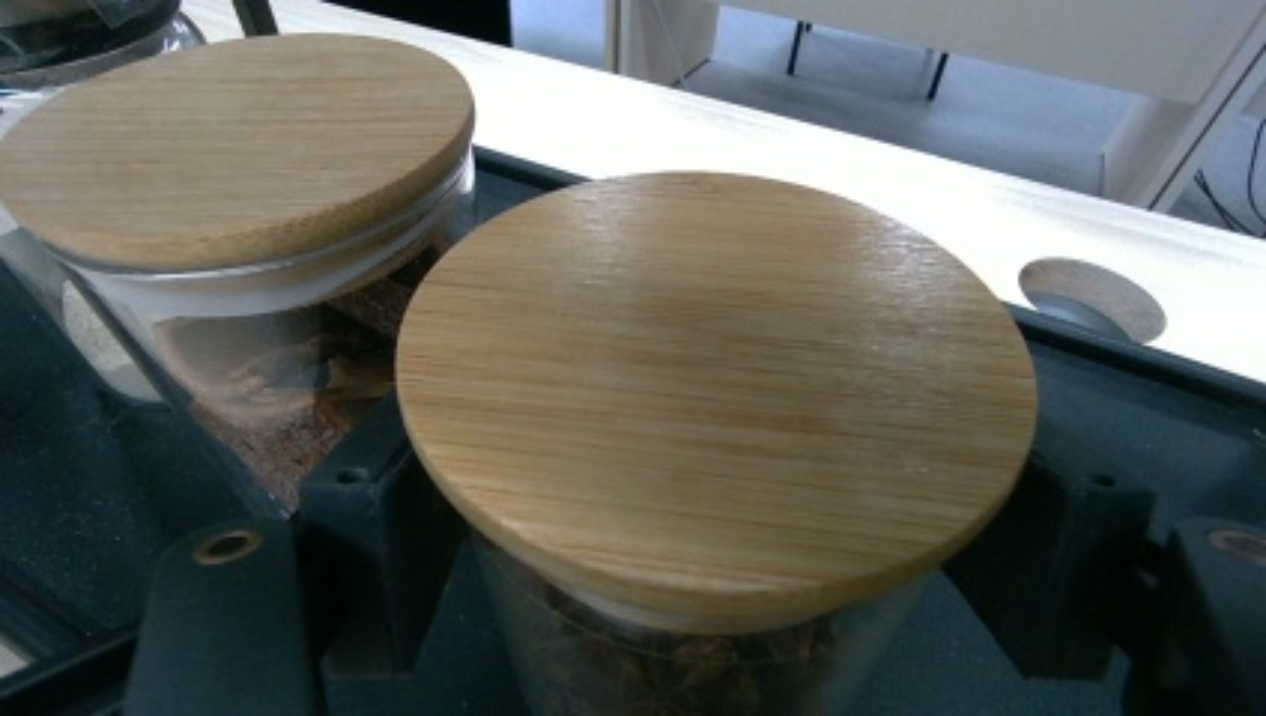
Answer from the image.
Prompt: how wide would u say the wooden lid seen at x=718, y=395 is
Tell me briefly.
Response: Around 0.057m across.

Prompt: Estimate depth: the jar seen at x=240, y=180. Tell me briefly.
Response: Roughly 0.088m from the viewpoint.

Prompt: Looking at this photo, what's the depth of the wooden lid seen at x=718, y=395? Tell me briefly.
Response: Close to 0.058m.

